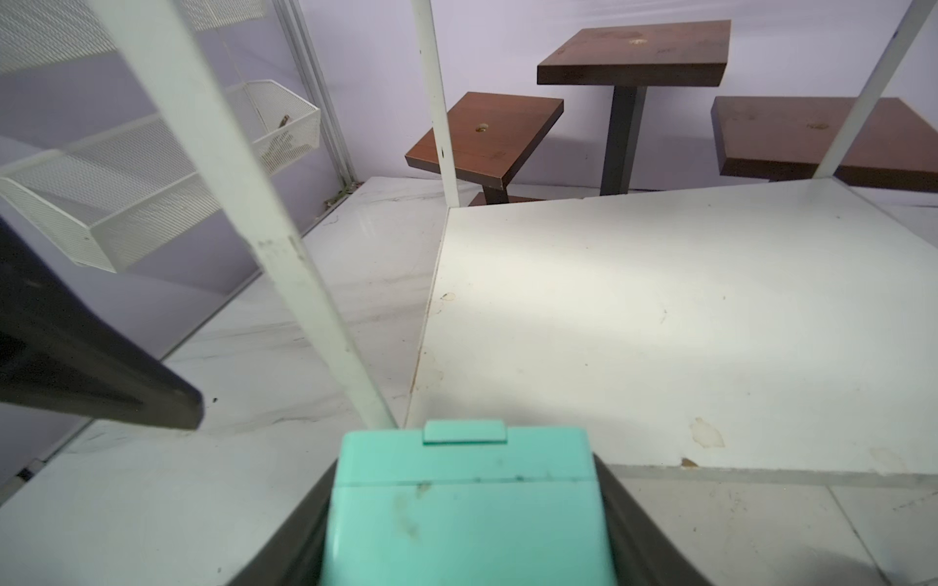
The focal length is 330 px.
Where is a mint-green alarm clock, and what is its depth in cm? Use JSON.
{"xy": [464, 502], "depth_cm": 7.0}
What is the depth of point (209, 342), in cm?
45.4
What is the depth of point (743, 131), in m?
0.310
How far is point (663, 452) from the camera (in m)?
0.131
